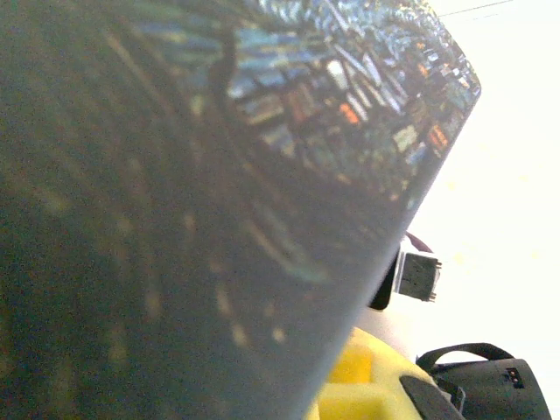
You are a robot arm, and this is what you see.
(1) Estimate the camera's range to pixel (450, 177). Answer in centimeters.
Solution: approx. 66.3 centimeters
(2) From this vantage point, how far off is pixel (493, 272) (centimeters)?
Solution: approx. 61.6 centimeters
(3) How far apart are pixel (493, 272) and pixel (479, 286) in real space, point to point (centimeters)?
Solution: approx. 3.5 centimeters
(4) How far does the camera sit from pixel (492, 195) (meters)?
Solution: approx. 0.635 meters
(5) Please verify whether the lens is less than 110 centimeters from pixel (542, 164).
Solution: yes
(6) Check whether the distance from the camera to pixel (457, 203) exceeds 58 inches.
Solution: no
